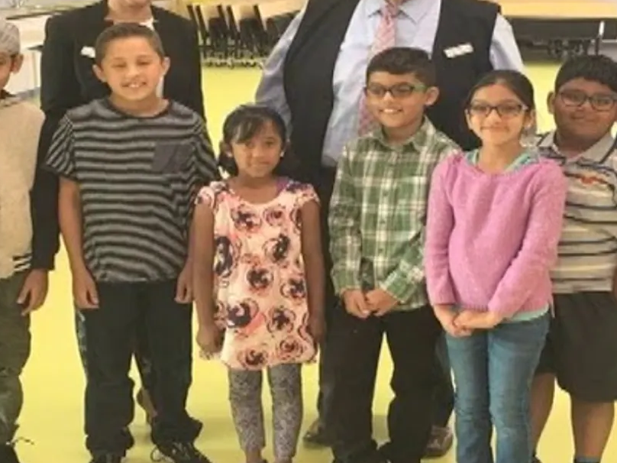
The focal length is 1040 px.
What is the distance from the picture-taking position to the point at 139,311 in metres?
2.68

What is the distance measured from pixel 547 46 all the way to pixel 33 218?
11516mm

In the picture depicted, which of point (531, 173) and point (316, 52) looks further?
point (316, 52)

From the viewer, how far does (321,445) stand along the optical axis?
3012 mm

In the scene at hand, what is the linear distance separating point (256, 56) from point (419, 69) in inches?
418

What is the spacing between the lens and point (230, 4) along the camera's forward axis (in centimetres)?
1250

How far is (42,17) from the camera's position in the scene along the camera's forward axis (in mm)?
10513

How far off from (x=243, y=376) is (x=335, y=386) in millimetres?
235

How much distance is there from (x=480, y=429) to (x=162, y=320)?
856mm

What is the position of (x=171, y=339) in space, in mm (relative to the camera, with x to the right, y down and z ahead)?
(-356, 281, 2711)

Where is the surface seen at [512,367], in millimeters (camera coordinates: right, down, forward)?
(454, 302, 2307)

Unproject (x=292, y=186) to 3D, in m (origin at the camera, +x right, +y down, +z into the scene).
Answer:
(-0.04, -0.11, 2.53)

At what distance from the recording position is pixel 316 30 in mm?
2729

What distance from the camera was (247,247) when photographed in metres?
2.50

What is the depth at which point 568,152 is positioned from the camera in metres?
2.39

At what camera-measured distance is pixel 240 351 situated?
2.53 m

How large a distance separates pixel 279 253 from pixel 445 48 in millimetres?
669

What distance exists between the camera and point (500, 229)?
2247 millimetres

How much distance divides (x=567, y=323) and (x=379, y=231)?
1.60ft

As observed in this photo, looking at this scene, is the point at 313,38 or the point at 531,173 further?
the point at 313,38
